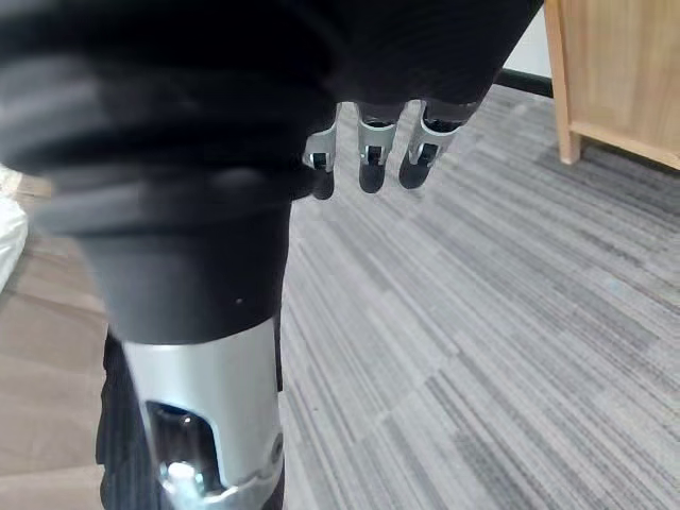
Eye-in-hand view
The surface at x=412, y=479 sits 0.598 meters from the camera.
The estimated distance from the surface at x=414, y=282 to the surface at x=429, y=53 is 0.749 meters.
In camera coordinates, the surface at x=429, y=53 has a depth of 0.072 meters.
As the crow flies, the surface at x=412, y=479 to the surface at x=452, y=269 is 0.440 meters.
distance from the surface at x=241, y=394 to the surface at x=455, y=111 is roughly 0.106 meters
